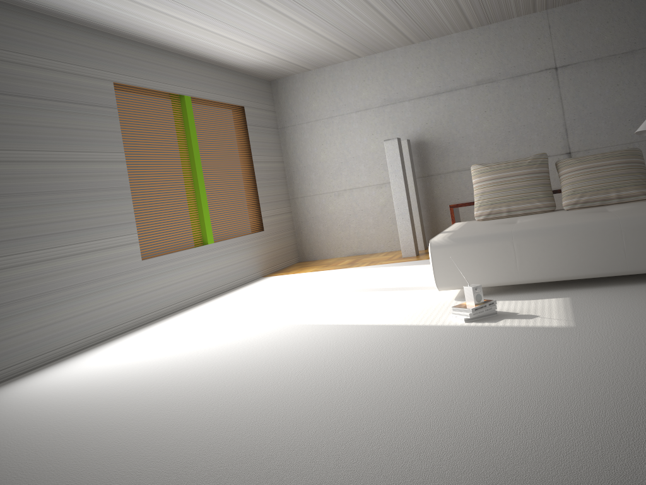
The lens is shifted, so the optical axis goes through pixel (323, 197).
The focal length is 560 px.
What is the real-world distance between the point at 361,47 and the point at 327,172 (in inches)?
83.8

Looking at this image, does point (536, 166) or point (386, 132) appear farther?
point (386, 132)

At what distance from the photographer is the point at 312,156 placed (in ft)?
30.7

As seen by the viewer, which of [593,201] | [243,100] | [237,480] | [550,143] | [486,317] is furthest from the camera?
[243,100]

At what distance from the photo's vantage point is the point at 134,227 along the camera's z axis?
593 cm

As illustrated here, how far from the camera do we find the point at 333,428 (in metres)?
2.47

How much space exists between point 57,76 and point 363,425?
175 inches

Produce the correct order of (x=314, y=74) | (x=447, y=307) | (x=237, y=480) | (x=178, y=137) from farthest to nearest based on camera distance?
(x=314, y=74)
(x=178, y=137)
(x=447, y=307)
(x=237, y=480)

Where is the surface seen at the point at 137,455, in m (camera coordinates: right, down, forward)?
(-0.84, 1.17, 2.53)

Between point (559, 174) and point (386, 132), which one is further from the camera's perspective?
point (386, 132)

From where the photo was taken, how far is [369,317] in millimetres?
4530

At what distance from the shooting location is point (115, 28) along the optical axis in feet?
19.4

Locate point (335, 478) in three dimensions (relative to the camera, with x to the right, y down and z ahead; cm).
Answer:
(4, 102, 203)

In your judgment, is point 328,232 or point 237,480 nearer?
point 237,480

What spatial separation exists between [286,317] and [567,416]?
10.2ft

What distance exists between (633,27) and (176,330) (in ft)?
22.9

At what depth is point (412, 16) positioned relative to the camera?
718 centimetres

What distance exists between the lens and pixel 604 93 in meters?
7.69

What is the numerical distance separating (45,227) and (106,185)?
88 cm

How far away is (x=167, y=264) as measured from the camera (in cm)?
634

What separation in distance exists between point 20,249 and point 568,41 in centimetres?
724

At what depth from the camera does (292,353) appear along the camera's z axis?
12.5 feet

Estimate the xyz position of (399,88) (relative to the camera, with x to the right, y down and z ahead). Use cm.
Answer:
(119, -172, 875)
